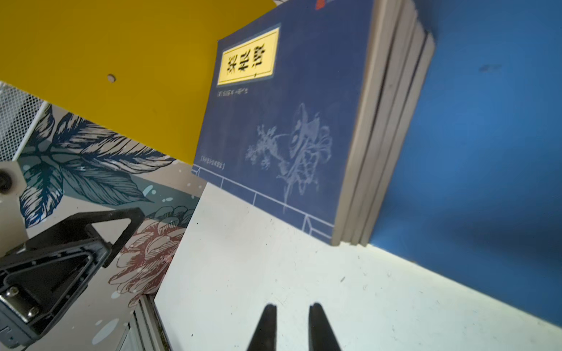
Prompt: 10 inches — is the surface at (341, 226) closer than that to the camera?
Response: yes

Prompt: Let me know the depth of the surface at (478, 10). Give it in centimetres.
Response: 14.3 centimetres

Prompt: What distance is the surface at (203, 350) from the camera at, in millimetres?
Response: 422 millimetres

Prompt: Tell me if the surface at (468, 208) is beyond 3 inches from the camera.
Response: yes

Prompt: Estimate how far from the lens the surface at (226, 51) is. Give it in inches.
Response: 9.3 inches

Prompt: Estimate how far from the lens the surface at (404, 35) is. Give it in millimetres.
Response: 128 millimetres

